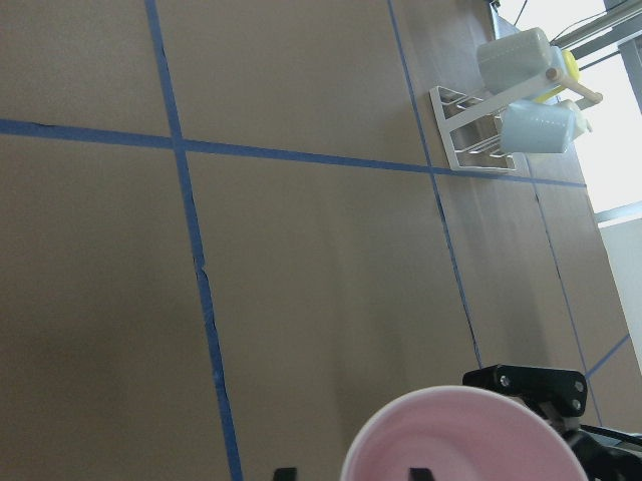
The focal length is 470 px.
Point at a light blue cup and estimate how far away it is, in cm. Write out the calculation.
Location: (534, 127)
Opposite edges: (503, 126), (574, 126)
Span in the image = 574 − 503 = 71 px
True span ≈ 10.4 cm
Distance from the camera = focal length × true span / span in the image = 470 × 10.4 / 71 = 68.8 cm
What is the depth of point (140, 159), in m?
0.348
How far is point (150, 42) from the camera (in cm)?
37.9
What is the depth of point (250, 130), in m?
0.433
